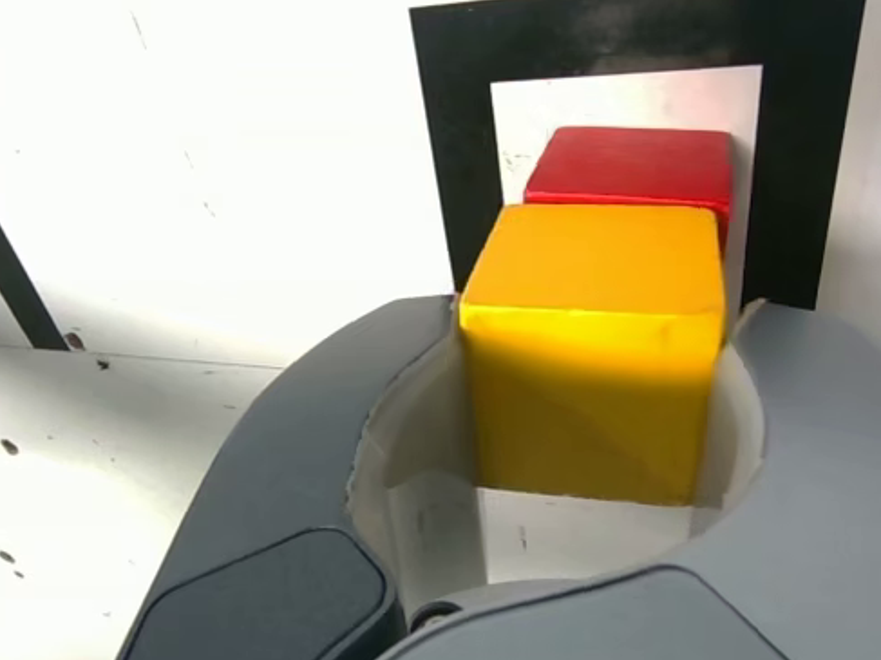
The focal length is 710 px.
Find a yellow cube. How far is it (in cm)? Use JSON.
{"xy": [590, 302], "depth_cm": 10.3}
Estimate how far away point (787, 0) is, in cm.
14.3
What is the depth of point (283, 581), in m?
0.071
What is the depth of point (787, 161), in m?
0.161
